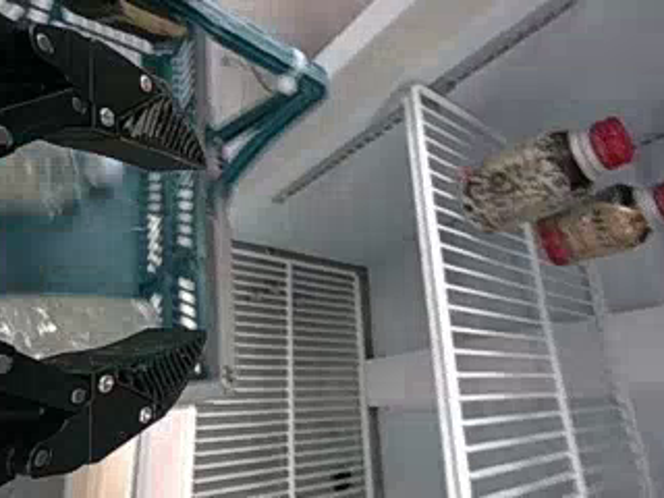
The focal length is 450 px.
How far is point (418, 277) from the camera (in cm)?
80.8
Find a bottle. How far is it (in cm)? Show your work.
Location: (594, 231)
Edge pixels: (600, 194), (626, 250)
Size in pixels = √((626 − 600)² + (250 − 194)²) = 62 px
Actual size ≈ 5.9 cm
Depth = focal length × actual size / size in pixels = 450 × 5.9 / 62 = 42.8 cm
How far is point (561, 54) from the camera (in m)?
0.40
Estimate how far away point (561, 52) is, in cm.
39.4
